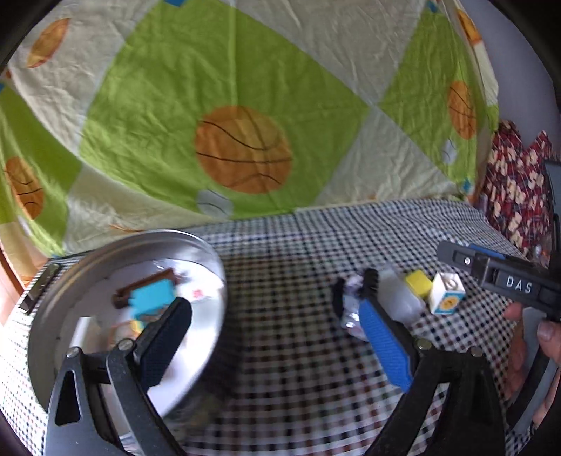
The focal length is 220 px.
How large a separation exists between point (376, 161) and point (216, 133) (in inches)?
11.96

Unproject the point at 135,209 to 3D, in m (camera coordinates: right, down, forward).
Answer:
(-0.267, -0.058, 0.347)

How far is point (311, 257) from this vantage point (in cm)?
30.3

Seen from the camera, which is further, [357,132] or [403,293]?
[357,132]

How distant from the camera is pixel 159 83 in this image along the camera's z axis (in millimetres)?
220

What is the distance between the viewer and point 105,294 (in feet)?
0.758

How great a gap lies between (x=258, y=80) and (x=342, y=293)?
0.309m

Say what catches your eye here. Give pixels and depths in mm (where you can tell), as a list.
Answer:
- crumpled wrapper (352, 305): 183 mm
- round metal tin (205, 253)
- ball-print sheet (228, 88): 254 mm
- turquoise block (153, 298): 155 mm

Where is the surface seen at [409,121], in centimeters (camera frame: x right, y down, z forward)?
(27.6, -24.2, 32.5)

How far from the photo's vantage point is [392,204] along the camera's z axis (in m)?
0.409

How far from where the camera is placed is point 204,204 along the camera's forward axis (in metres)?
0.375

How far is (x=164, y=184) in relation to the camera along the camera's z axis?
1.083 feet

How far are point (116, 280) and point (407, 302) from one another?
15.10 inches

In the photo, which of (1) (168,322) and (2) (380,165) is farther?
(2) (380,165)

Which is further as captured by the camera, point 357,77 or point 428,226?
point 428,226

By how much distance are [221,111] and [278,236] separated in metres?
0.220

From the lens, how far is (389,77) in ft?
0.891

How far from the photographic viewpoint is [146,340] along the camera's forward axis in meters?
0.069
